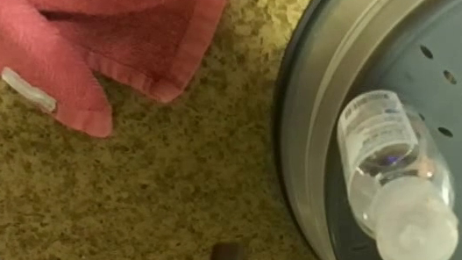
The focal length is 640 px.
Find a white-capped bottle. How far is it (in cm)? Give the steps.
Location: (394, 166)
Edges: (346, 191), (449, 173)
Apparent span = sqrt((449 - 346)^2 + (191 - 173)^2) = 105 px
Physical span: about 3.4 cm
Distance from the camera = focal length * physical span / apparent span = 640 * 3.4 / 105 = 20.7 cm
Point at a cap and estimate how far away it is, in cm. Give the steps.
Location: (414, 219)
Edges: (376, 233), (454, 215)
Apparent span = sqrt((454 - 376)^2 + (233 - 215)^2) = 80 px
Physical span: about 2.3 cm
Distance from the camera = focal length * physical span / apparent span = 640 * 2.3 / 80 = 18.4 cm
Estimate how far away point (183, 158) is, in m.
0.366
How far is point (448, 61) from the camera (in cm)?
26.0
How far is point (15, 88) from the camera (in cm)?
31.9
